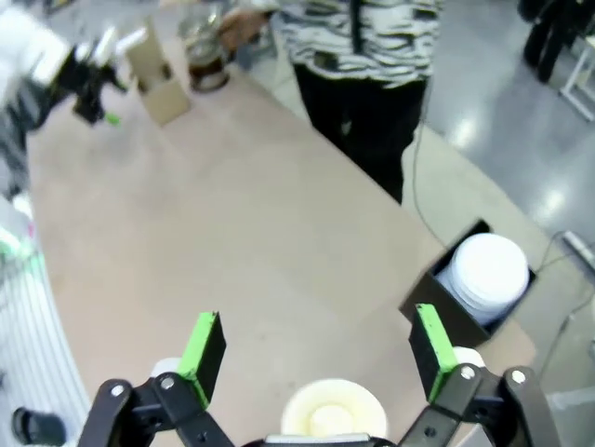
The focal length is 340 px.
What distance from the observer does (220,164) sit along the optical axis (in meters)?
0.629

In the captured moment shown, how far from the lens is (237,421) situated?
0.401m

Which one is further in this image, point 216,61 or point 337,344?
point 216,61

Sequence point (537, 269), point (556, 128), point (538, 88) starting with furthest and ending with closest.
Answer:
point (538, 88) → point (556, 128) → point (537, 269)

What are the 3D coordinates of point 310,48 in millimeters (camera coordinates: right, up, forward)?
(26, 347, 583)

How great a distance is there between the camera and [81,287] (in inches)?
20.18

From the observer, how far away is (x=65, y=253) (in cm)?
54.9

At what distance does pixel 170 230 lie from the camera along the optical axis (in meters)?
0.560

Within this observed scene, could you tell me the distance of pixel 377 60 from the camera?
53.8 cm

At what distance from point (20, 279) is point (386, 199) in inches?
35.92

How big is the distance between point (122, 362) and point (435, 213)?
152.9 centimetres

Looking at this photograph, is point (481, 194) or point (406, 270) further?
point (481, 194)

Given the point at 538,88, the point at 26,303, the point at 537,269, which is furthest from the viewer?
the point at 538,88

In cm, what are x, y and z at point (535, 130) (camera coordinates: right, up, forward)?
(169.0, 70.8, 190.3)

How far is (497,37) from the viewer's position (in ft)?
8.506

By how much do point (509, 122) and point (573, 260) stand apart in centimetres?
104.9

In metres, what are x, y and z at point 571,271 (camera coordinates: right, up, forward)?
(1.475, -0.218, 1.386)

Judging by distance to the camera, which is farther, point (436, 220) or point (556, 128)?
point (556, 128)

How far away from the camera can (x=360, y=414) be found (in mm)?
259

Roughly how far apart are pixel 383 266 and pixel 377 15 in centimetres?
40.6

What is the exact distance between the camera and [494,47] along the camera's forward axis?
2.475 meters

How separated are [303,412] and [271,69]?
2510 millimetres

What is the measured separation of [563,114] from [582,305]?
5.482ft
